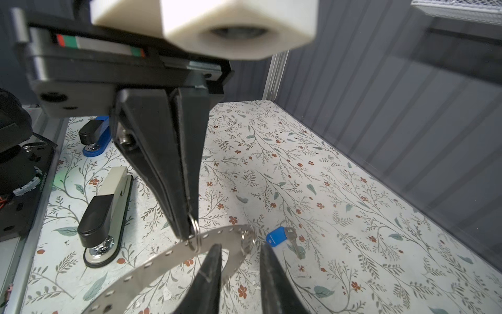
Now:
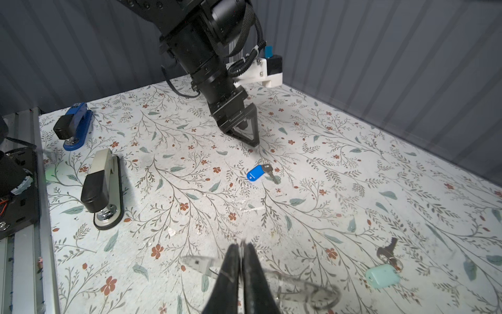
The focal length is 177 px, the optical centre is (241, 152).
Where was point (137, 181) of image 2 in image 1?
[144, 212]
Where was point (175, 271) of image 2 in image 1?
out of view
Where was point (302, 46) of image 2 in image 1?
[343, 102]
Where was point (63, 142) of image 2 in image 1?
[83, 146]
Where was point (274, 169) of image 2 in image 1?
[299, 238]
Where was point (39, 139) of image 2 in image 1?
[63, 137]
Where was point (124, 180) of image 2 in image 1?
[131, 207]
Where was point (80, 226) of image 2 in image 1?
[67, 254]
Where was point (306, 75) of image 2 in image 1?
[342, 131]
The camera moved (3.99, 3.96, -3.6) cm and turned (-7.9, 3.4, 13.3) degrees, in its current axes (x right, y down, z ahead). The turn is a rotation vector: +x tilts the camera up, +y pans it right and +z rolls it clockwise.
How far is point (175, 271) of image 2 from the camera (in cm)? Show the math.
In image 1: out of view, so can't triangulate
Depth ≈ 24.7 cm
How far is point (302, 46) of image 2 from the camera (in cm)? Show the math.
In image 1: (343, 102)
Lens distortion: small, but non-square pixels can throw off triangulation
Depth ≈ 60.8 cm
